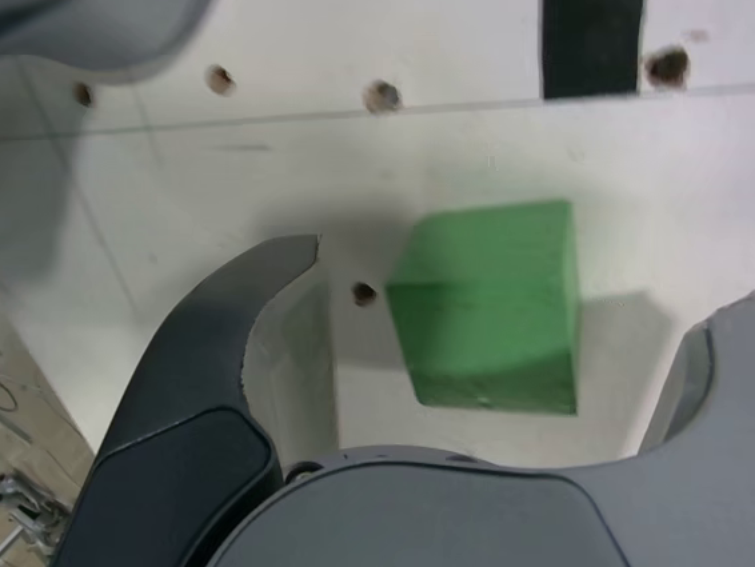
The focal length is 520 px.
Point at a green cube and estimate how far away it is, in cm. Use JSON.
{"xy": [490, 303], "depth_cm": 11.7}
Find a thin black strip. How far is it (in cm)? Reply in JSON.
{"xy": [592, 30], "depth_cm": 11.4}
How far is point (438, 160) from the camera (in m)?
0.146
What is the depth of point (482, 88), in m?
0.130
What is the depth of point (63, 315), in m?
0.272
